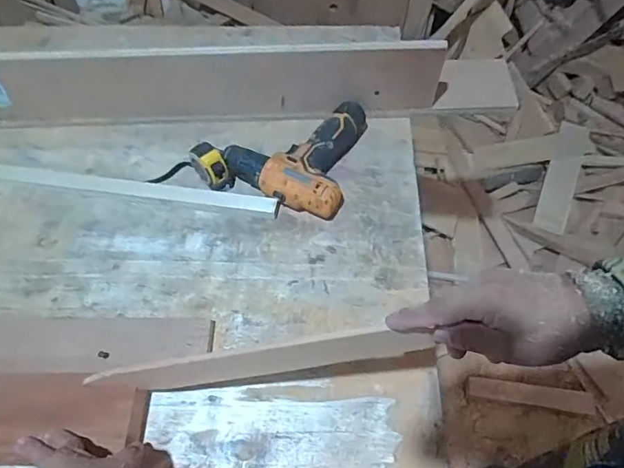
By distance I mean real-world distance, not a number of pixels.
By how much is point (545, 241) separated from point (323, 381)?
1.258 meters

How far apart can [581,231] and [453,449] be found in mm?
872

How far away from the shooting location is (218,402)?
543 mm

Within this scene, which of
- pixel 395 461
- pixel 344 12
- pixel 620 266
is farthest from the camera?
pixel 344 12

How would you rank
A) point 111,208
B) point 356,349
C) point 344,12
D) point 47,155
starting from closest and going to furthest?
point 356,349 → point 111,208 → point 47,155 → point 344,12

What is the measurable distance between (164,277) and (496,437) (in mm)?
1040

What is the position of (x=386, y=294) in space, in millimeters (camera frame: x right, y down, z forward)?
(100, 85, 626)

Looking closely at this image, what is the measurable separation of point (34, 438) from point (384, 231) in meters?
0.502

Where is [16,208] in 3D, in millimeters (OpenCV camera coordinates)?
(-437, -34, 697)

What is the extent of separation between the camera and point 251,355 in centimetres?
43.8

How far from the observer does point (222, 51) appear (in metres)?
0.711

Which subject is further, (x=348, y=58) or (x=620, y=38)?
(x=620, y=38)

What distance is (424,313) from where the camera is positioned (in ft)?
1.209

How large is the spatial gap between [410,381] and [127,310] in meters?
0.380

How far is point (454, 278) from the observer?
1.417 metres

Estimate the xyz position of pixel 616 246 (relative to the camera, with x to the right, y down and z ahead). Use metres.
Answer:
(1.029, 0.048, 1.582)

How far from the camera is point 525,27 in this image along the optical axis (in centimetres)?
174.5

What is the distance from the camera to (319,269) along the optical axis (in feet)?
2.118

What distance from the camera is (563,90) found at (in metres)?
1.791

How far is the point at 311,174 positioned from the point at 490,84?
36.4cm

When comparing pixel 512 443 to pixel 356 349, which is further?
pixel 512 443

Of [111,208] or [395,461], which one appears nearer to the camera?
[395,461]

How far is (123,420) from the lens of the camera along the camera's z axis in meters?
0.490
